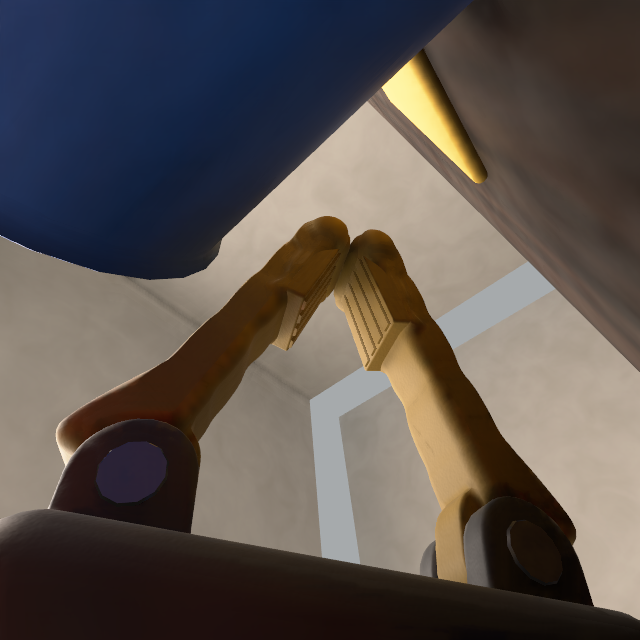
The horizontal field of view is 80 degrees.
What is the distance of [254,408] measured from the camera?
3.836 metres

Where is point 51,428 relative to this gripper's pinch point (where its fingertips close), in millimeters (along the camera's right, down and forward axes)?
(-1606, 668, 2128)

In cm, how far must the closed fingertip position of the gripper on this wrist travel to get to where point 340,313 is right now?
381.5

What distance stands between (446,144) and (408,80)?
25 millimetres

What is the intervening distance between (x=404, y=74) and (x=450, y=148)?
0.028 m

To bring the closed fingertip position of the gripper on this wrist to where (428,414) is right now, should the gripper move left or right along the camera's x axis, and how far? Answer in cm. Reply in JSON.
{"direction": "right", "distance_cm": 1.8}

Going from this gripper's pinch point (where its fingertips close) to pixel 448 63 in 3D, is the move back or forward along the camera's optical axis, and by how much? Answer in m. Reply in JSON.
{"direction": "back", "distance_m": 0.045}

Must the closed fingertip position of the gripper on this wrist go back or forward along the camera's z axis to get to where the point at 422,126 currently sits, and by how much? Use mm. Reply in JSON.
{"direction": "forward", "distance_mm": 19}

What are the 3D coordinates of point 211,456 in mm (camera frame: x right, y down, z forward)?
(-877, 1103, 3070)

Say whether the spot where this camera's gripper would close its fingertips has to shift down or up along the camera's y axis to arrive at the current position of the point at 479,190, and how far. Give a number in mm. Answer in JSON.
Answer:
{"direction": "up", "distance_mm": 34}

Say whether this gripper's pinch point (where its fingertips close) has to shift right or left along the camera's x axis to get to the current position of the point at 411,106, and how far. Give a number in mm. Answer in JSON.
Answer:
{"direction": "right", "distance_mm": 27}

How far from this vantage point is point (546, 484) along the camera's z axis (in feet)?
10.192

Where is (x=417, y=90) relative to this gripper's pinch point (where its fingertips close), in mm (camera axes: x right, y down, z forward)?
(21, -46, -21)

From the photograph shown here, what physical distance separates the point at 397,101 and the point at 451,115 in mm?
72

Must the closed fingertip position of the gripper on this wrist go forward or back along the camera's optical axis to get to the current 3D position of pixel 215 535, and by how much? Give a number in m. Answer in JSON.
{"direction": "forward", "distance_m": 2.566}

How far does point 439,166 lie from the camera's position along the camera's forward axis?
0.794ft

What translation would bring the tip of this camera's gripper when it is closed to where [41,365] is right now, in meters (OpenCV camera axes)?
(-1.786, 0.313, 2.292)

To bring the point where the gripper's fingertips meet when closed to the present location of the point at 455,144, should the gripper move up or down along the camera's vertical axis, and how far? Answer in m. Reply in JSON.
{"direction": "up", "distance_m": 0.032}

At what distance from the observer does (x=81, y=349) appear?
2.709 metres

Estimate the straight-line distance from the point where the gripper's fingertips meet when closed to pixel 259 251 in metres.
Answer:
3.384
